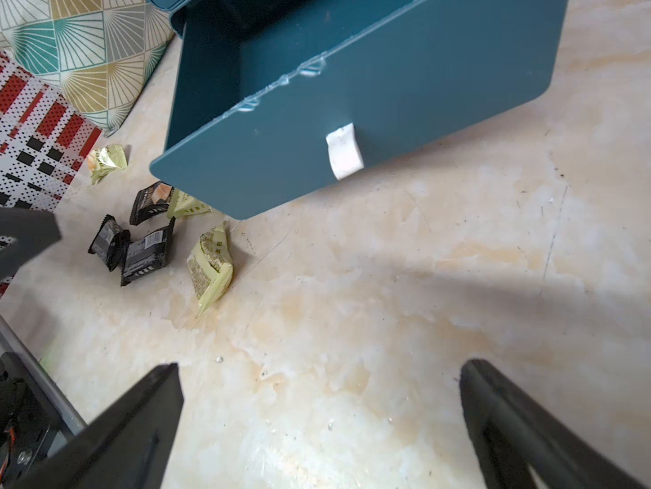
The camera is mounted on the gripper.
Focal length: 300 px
gripper pushed 3 in where it points... still short of the yellow packet near column 211, row 262?
=> yes
The yellow packet near column 211, row 262, left or right of the fingertips, and how much?
=> 3.8 in to the left
